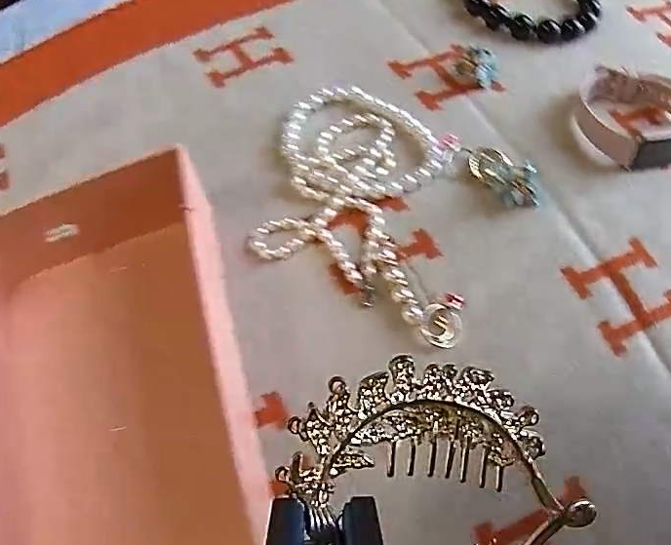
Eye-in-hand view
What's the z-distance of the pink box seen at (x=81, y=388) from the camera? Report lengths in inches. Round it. 9 in.
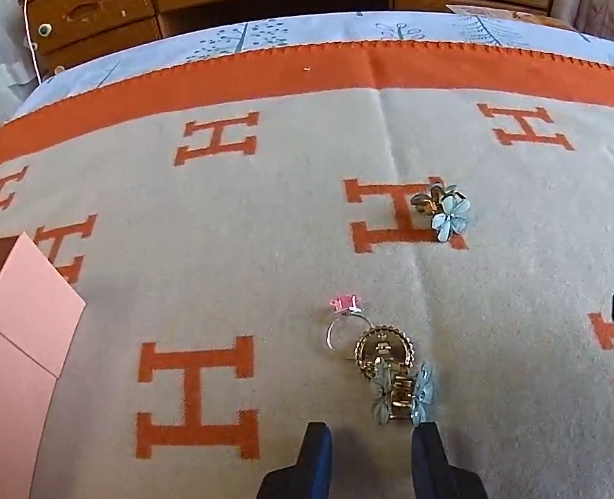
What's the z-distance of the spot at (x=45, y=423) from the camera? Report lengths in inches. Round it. 5 in.
